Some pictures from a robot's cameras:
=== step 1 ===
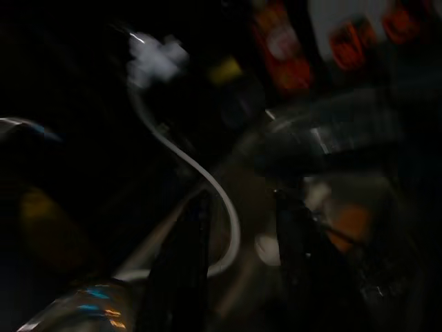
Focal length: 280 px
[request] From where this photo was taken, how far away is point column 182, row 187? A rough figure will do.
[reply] roughly 54 centimetres
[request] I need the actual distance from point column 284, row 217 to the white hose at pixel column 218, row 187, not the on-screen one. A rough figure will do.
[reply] roughly 44 centimetres
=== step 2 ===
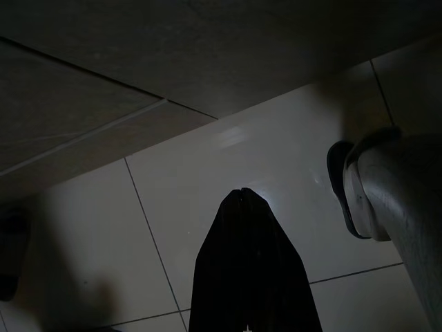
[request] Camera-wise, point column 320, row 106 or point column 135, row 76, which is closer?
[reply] point column 135, row 76
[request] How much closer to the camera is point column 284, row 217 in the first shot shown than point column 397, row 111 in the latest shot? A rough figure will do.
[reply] 47 centimetres
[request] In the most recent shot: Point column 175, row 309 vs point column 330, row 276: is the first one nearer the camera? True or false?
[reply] false
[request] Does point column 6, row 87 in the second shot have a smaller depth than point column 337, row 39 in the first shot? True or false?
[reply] true
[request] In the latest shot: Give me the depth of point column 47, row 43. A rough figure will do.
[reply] roughly 16 centimetres
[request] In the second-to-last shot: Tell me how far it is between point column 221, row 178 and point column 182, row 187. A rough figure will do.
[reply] roughly 8 centimetres
